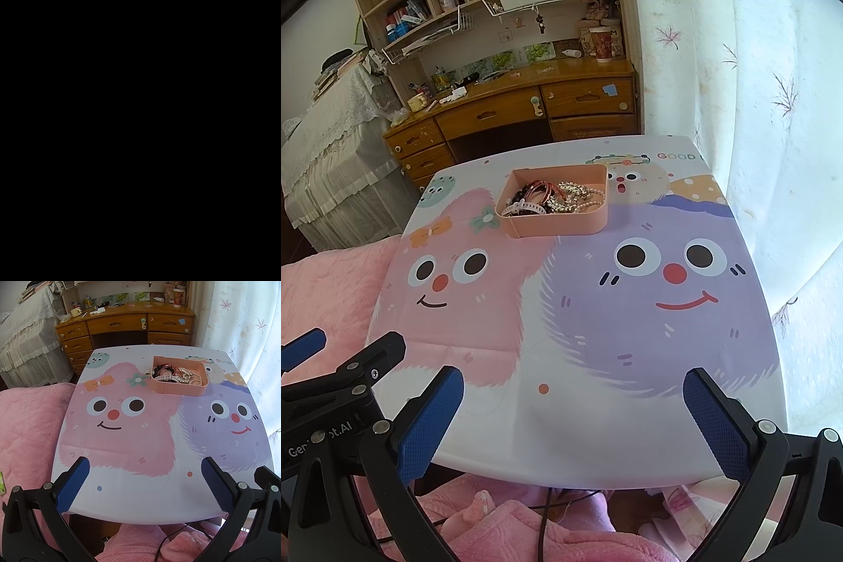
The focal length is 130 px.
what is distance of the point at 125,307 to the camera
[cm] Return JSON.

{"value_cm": 80.4}

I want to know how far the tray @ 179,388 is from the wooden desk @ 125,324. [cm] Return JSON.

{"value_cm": 82.6}

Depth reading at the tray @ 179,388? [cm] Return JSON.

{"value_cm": 36.8}

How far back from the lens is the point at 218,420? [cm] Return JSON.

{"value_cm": 34.1}

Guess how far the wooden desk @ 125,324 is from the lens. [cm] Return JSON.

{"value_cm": 82.2}

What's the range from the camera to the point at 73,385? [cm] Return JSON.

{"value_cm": 72.2}

